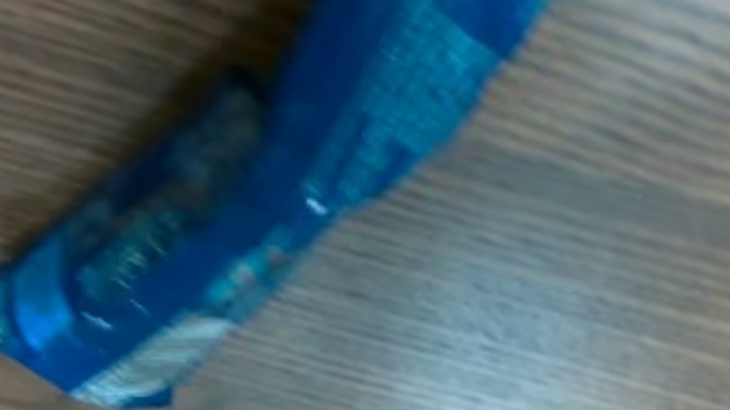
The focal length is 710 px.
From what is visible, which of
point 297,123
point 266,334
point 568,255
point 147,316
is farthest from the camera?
point 266,334

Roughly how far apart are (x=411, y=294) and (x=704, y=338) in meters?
0.075

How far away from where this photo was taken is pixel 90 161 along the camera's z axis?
182 millimetres

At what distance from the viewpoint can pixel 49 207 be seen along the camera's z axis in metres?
0.189

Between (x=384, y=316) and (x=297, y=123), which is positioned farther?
(x=384, y=316)

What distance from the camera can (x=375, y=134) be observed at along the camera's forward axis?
0.387ft

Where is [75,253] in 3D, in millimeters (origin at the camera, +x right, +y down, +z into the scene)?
(-60, 10, 154)

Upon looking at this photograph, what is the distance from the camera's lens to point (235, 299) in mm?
137

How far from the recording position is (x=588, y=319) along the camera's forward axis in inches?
6.82

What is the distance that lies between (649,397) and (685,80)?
84 mm

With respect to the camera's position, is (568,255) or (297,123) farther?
(568,255)

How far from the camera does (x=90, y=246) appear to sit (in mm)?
152

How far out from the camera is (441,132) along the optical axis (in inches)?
4.91

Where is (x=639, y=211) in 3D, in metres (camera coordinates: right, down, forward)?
(0.064, 0.001, 0.160)

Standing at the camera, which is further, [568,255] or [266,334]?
[266,334]

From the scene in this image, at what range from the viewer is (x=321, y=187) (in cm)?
12.0

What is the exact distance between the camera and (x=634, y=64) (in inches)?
5.83

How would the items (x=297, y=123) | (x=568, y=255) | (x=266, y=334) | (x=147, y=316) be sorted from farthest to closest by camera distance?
(x=266, y=334)
(x=568, y=255)
(x=147, y=316)
(x=297, y=123)

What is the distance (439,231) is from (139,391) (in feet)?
0.258

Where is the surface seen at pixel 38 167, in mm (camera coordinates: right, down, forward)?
(-80, -9, 185)

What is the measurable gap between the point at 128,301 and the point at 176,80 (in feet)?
0.177

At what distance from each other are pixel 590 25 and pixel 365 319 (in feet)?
0.297
